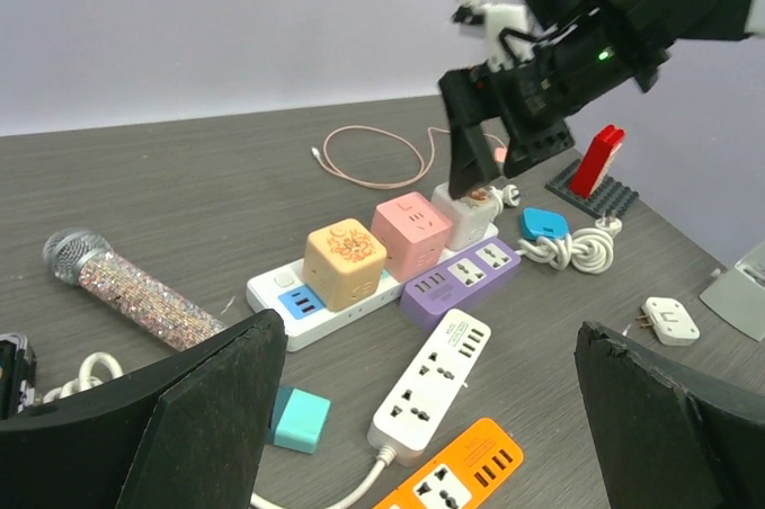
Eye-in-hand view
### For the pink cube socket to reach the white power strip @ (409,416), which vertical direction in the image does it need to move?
down

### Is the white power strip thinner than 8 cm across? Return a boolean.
True

